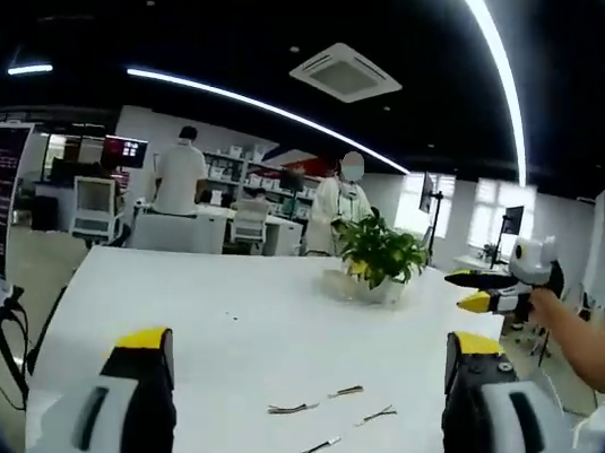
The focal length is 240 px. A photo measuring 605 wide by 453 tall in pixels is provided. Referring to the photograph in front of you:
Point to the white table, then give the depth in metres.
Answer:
[199,321], 0.540 metres

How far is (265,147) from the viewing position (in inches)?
242.41

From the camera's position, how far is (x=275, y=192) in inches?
231.91

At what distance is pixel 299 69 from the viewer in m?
2.32

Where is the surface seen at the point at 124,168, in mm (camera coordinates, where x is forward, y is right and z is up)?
(2407, -2325, 734)

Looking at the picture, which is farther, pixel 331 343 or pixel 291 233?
pixel 291 233

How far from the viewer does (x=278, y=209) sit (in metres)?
5.07

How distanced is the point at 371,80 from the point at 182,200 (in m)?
2.45

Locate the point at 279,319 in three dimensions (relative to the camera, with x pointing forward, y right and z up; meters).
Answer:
(0.657, -0.068, -0.270)

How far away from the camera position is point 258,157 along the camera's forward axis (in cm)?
590.1

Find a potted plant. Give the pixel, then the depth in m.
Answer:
(379, 261), 0.850 m

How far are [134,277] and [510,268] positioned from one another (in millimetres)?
1003

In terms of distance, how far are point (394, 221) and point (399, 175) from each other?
1290 mm

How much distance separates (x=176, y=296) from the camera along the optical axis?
0.63 m

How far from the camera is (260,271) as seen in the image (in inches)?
41.83

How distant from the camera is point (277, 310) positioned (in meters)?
0.71

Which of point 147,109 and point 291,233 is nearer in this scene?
point 291,233

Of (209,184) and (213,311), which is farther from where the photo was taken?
(209,184)

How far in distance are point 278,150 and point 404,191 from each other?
3.52 meters
